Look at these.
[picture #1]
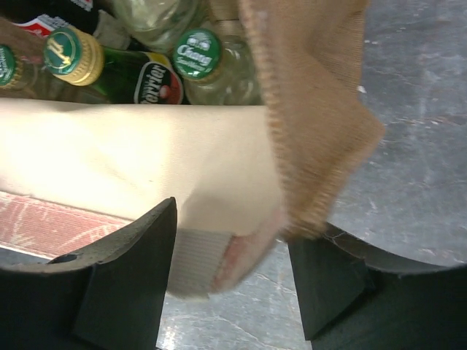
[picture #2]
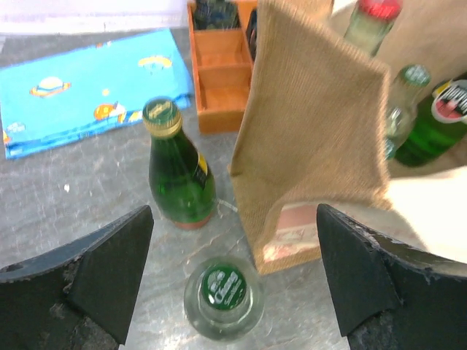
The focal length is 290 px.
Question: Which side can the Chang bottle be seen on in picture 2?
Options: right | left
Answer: right

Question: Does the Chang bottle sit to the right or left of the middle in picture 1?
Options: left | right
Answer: left

